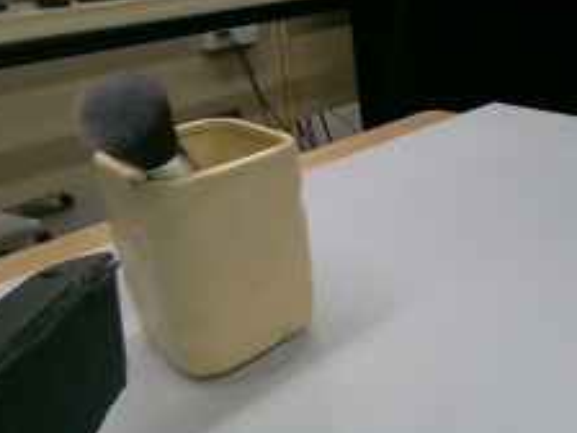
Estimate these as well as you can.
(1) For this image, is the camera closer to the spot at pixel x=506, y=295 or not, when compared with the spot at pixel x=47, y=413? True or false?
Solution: false
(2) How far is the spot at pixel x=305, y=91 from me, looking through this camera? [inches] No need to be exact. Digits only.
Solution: 72
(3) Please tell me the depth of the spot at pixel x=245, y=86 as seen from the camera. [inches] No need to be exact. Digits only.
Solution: 67
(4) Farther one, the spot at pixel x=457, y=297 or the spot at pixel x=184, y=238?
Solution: spot at pixel x=457, y=297
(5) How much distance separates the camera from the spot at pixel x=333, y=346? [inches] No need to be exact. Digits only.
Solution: 12
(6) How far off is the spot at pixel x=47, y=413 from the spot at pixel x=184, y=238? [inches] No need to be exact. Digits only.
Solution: 7
